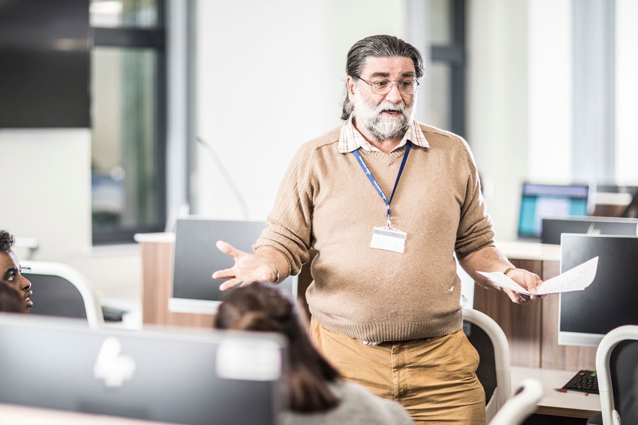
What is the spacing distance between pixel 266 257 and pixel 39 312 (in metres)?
1.10

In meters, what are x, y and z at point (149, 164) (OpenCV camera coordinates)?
(-1.27, -0.36, 11.07)

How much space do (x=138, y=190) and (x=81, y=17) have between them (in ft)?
7.16

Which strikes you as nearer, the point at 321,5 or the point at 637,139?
the point at 321,5

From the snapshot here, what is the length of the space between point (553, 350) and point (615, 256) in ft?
2.59

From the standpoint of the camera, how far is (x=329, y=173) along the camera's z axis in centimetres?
411

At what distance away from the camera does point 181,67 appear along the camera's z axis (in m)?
10.7

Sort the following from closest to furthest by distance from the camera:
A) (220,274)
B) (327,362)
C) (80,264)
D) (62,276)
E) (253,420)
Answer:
(253,420), (327,362), (220,274), (62,276), (80,264)

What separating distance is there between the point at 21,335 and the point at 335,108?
9.02 m

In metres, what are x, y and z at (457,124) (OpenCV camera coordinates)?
(1.31, -0.84, 14.06)

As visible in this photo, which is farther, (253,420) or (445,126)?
(445,126)

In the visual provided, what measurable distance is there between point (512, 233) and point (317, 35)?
3.68 metres

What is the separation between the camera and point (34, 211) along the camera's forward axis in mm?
8803

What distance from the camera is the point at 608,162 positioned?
562 inches

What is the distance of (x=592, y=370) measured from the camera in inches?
205

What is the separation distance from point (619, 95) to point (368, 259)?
10.7m

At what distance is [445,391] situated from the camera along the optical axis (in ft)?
12.8

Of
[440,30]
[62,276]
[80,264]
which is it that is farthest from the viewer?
[440,30]

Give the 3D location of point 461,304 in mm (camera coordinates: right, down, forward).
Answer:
(391, 253, 4083)

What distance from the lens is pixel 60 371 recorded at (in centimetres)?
201

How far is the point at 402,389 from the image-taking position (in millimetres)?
3871

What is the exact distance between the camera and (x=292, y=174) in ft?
13.7

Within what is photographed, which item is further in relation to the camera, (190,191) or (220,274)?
(190,191)
